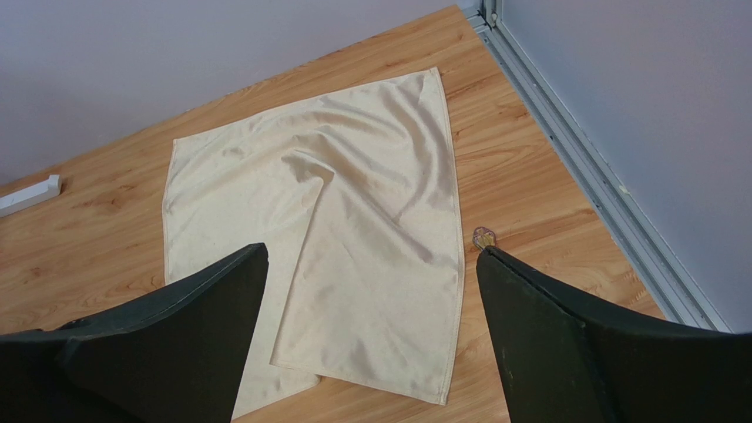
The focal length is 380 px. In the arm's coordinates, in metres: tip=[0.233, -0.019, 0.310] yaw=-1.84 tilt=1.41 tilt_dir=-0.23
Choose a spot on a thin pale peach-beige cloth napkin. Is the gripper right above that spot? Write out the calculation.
Thin pale peach-beige cloth napkin: at (319, 178)
Spot straight below the gripper: (439, 362)
Gap right in the picture ≈ -0.151 m
Gap up in the picture ≈ 0.258 m
Picture right, in the arm's axes = (cos(yaw), sin(yaw)) = (cos(-1.84), sin(-1.84)) = (-0.266, -0.964)
Picture up, in the arm's axes = (-sin(yaw), cos(yaw)) = (0.964, -0.266)
Move = gap right * picture right + gap up * picture up = -0.151 * (-0.266, -0.964) + 0.258 * (0.964, -0.266) = (0.289, 0.077) m
New position = tip + move = (0.233, -0.019) + (0.289, 0.077) = (0.522, 0.058) m
Distance to move = sqrt(0.289^2 + 0.077^2) = 0.299 m
Lined up (within 0.02 m)? 0.299 >= 0.02, so no
